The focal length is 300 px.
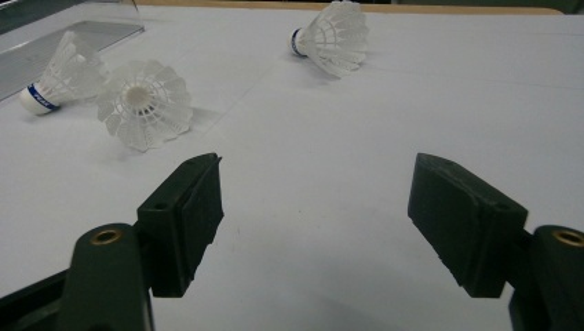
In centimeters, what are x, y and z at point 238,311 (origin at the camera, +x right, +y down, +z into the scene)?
(-2.3, 6.5, 13.3)

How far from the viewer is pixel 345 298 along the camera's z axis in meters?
0.133

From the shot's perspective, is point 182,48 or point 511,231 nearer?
point 511,231

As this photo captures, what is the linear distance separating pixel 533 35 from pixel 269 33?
11.13 inches

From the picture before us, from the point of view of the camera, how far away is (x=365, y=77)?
0.270 metres

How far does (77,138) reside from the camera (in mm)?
245

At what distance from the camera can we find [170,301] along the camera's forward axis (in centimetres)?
13.9

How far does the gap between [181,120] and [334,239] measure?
0.152 m

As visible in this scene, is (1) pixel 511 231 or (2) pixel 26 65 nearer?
(1) pixel 511 231

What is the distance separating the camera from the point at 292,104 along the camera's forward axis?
0.820 ft

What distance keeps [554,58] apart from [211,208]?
33.2cm

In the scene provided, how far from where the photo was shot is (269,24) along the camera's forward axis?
392 mm

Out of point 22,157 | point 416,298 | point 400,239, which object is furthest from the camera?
point 22,157

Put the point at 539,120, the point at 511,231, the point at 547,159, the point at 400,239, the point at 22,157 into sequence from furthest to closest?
1. the point at 22,157
2. the point at 539,120
3. the point at 547,159
4. the point at 400,239
5. the point at 511,231

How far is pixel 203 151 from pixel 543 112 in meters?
0.247

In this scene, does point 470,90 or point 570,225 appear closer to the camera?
point 570,225

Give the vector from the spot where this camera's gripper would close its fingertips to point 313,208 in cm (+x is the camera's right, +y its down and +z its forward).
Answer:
(0.4, 1.8, 5.8)

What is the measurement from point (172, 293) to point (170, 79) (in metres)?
0.184

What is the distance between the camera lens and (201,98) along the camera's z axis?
0.271 metres

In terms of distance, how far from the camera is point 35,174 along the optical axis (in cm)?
21.7

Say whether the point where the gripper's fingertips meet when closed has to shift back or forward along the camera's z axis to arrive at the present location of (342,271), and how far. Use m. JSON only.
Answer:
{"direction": "forward", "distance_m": 0.030}

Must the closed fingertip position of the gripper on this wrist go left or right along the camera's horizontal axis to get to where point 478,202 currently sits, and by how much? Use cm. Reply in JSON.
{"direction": "right", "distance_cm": 3.5}

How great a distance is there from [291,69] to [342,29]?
0.195 ft

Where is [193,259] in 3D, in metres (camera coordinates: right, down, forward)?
(-0.025, 0.024, 0.076)

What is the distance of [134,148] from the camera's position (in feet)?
0.720

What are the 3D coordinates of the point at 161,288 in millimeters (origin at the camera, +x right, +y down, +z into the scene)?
(-31, 30, 71)

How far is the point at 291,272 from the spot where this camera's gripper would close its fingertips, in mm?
56
